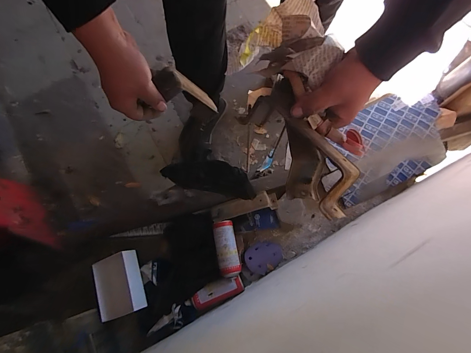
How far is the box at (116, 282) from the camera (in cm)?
84.0
